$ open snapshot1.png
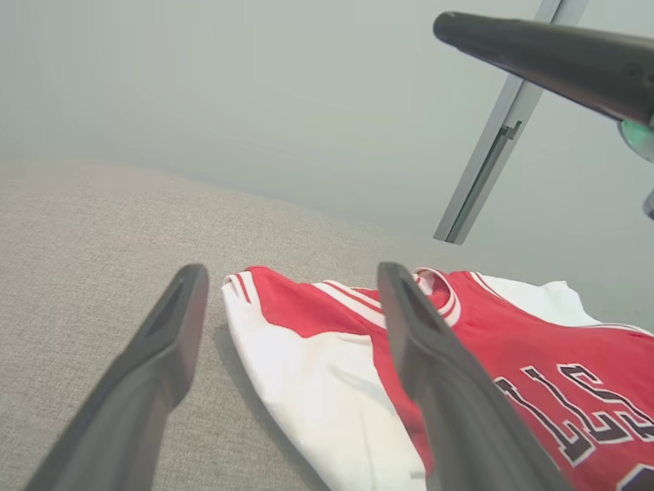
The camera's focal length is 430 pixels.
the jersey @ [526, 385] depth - 27.0 centimetres
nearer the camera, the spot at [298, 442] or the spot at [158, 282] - the spot at [298, 442]
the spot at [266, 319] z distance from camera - 25.1 centimetres
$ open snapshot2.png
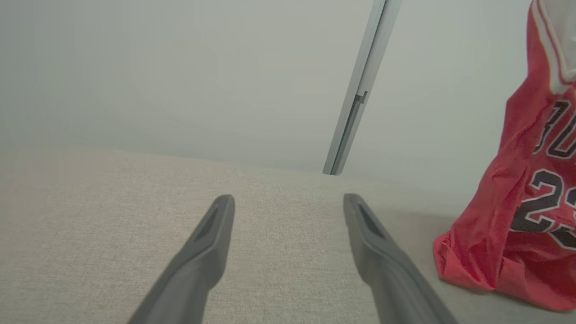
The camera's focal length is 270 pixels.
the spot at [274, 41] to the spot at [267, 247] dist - 53.0 centimetres
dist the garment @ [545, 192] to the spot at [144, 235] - 40.3 centimetres
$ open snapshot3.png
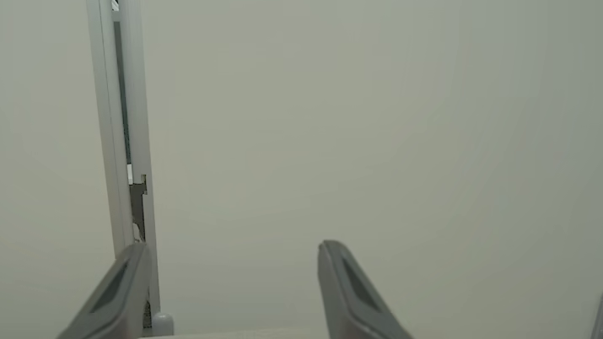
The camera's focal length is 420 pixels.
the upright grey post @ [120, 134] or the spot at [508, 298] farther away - the spot at [508, 298]
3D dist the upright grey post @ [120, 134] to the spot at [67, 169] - 9.9 centimetres
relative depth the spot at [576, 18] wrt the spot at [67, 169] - 17.9 centimetres
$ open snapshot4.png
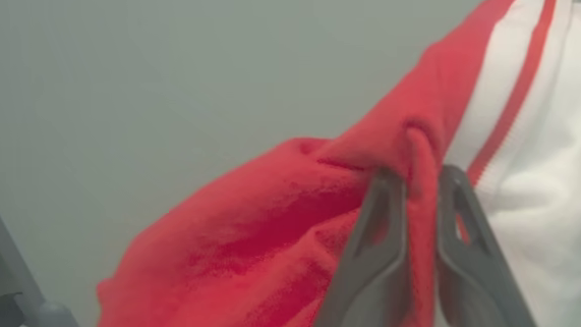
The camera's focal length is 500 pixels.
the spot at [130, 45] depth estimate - 55.0 centimetres
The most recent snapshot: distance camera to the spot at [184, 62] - 55.0 centimetres
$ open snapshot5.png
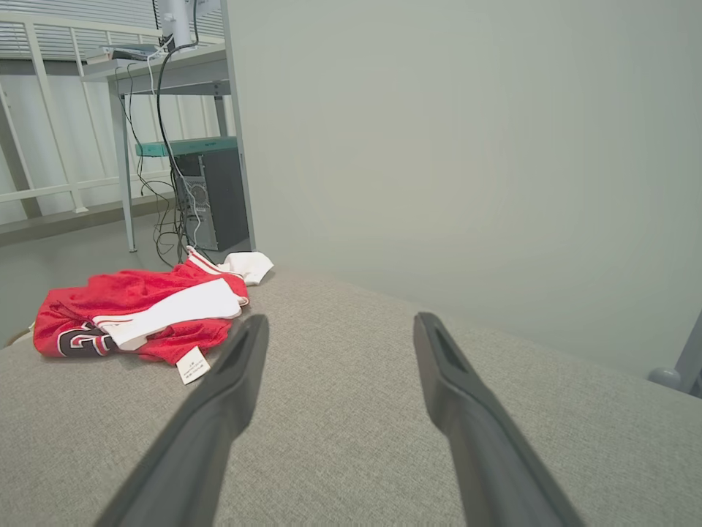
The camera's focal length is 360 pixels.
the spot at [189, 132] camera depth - 233.7 centimetres
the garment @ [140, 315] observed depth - 34.5 centimetres
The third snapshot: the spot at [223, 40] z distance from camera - 65.3 centimetres
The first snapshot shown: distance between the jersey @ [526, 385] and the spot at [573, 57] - 20.1 centimetres
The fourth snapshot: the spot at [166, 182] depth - 62.7 centimetres
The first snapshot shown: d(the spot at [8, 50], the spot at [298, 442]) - 75.5 centimetres
